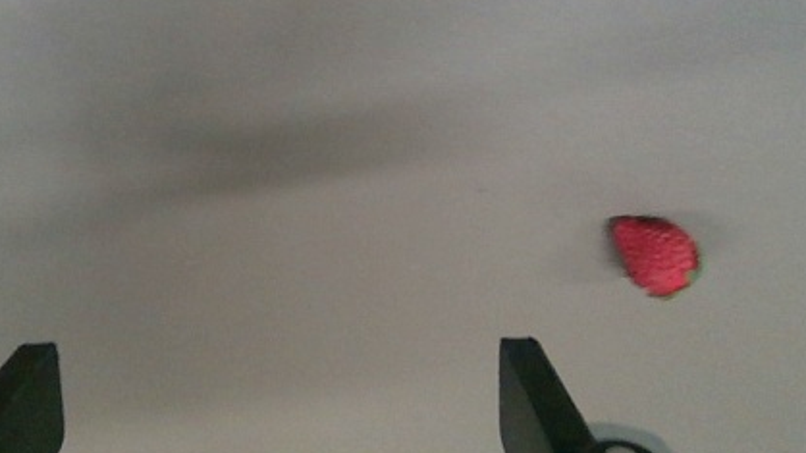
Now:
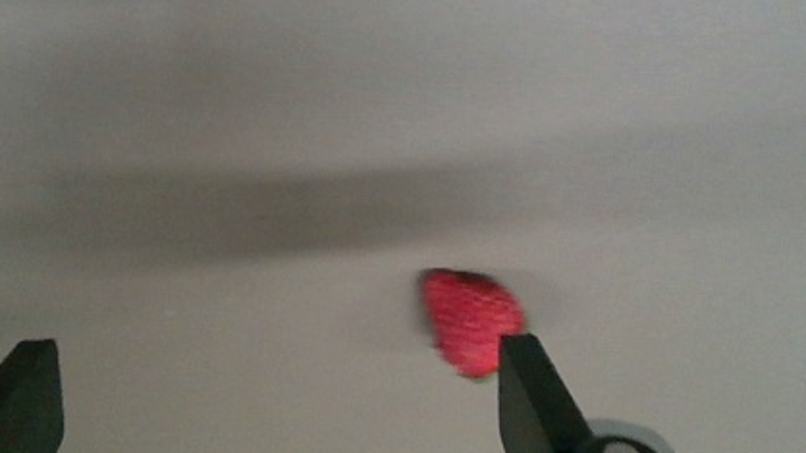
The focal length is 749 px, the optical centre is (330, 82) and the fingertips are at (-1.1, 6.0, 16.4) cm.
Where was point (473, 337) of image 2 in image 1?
[658, 265]
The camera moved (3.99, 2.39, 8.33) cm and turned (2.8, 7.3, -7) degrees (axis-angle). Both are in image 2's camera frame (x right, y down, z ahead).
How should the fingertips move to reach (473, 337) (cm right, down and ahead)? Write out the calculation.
Same point in image 1: (658, 265)
Lens distortion: small
Without the rotation = (658, 265) rotated by (-2.8, -7.3, 7) degrees = (528, 327)
Disparity in x = 528 - 473 = 55 px
Pixels from centre = 528 - 330 = 198 px
Depth = (focal length * move right - pixels from centre * move ahead) / disparity = (749 * 3.99 - 198 * 8.33) / 55 = (2988.51 - 1649.34) / 55 = 1339.17 / 55 = 24.3 cm
Right of the camera = (x - centre x) * depth / focal length = (473 - 330) * 24.3 / 749 = 4.6 cm
Down from the camera = (y - centre y) * depth / focal length = (337 - 82) * 24.3 / 749 = 8.3 cm
From the fingertips = (right, down, depth) - fingertips = (4.6, 8.3, 24.3) - (-1.1, 6.0, 16.4) = (5.7, 2.3, 7.9) cm
Between the fingers? no
